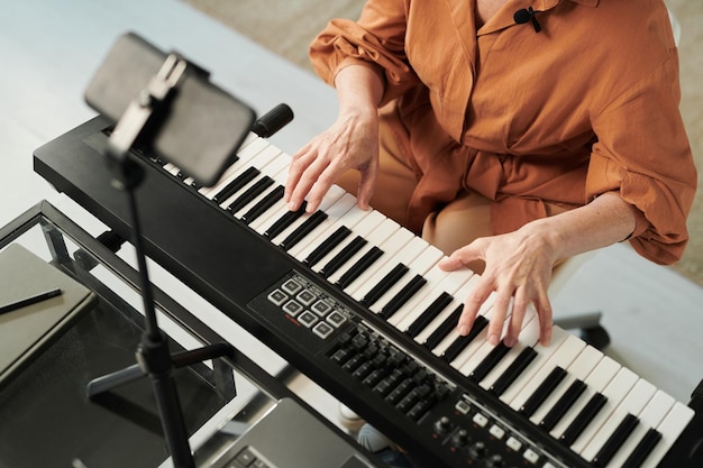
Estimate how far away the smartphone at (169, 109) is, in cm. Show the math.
Opposite edges: (95, 72), (235, 158)
Actual span parallel to the image plane ≈ 17.3 cm
Span in pixels = √((235 - 95)² + (158 - 72)²) = 164 px
Focal length ≈ 880 px
Depth = focal length · actual span / span in pixels = 880 · 17.3 / 164 = 92.8 cm
